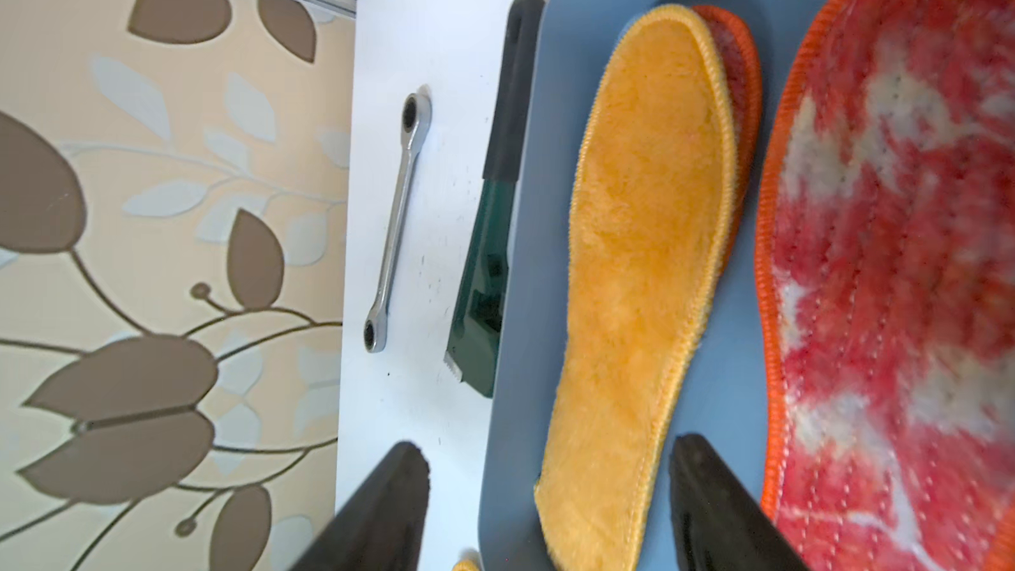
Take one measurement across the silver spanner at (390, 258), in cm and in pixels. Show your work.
Physical size ≈ 21.9 cm
Opposite edges: (374, 352), (420, 93)
Apparent size = sqrt((420 - 374)^2 + (352 - 93)^2) = 263 px
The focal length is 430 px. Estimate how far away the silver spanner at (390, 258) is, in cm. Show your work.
Distance from the camera = focal length * physical size / apparent size = 430 * 21.9 / 263 = 35.8 cm
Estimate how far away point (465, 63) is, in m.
0.313
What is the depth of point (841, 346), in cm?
12.7
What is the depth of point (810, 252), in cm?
13.4
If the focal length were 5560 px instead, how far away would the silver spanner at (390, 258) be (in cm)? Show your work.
Distance from the camera = focal length * physical size / apparent size = 5560 * 21.9 / 263 = 463.0 cm
